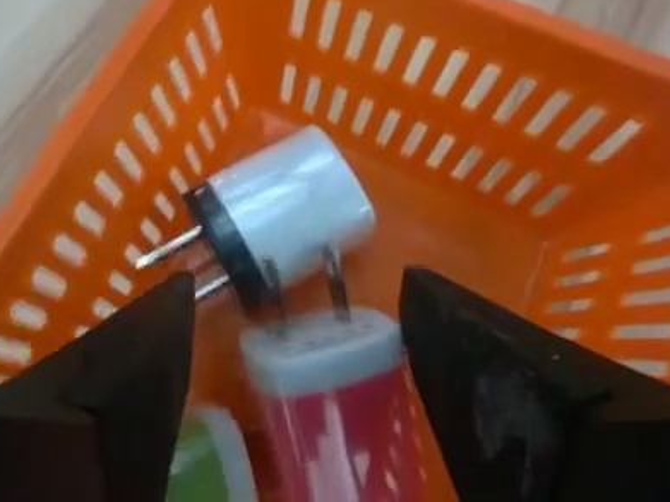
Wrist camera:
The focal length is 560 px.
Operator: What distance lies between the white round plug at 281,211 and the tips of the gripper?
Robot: 18 mm
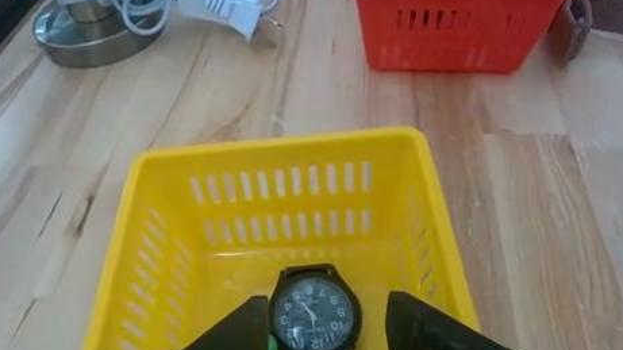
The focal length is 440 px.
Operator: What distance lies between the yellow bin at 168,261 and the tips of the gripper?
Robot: 92 mm
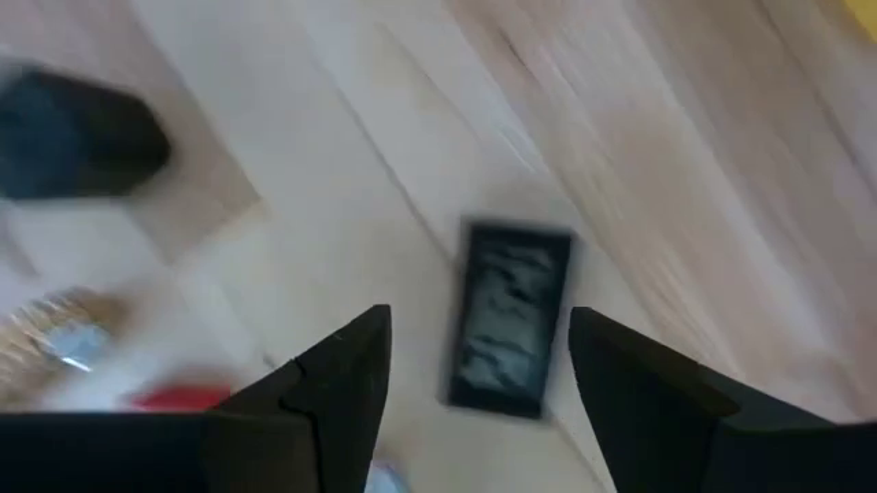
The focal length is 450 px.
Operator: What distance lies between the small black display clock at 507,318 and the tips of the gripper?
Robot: 33 mm
